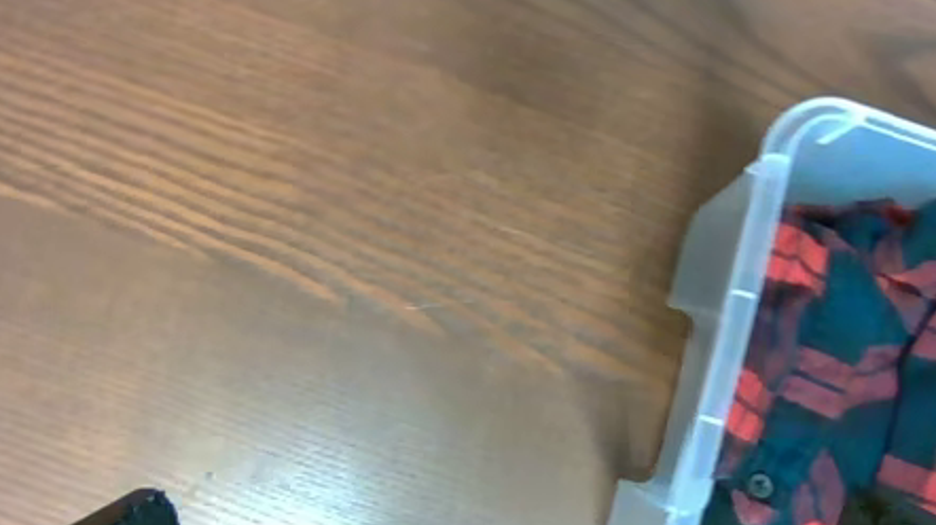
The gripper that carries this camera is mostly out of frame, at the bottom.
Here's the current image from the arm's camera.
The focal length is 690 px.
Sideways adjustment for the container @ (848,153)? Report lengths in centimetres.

Right 15.7 cm.

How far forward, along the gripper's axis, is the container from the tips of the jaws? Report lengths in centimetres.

22.2 cm.

